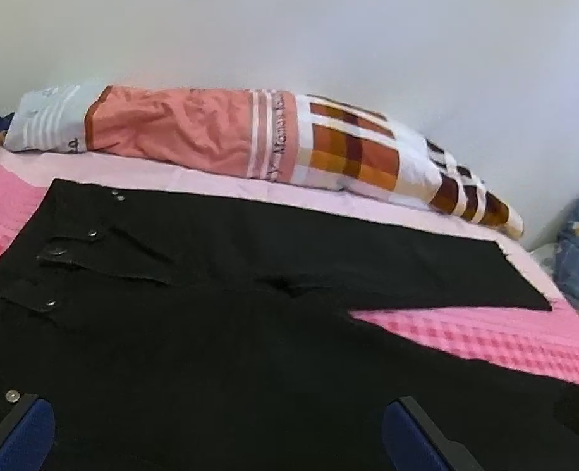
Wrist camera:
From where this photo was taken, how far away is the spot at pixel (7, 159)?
0.493 meters
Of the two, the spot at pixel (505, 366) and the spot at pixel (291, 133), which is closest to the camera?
the spot at pixel (505, 366)
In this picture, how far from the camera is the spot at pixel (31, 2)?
0.537 meters
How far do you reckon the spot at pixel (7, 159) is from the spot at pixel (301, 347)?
0.536 meters
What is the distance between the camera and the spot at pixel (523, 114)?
0.786 meters
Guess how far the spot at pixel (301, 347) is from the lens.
0.303 meters
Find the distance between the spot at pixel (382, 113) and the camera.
0.760 meters
